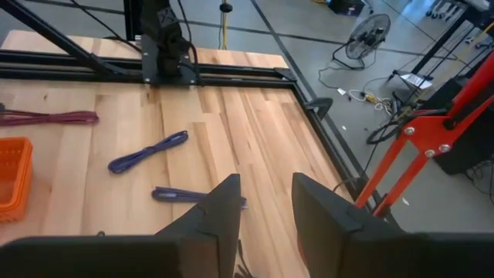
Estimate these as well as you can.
teleop check: sideways distance from claw to the orange bin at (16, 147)? Report lengths in inches. No need to be exact. -> 14 in left
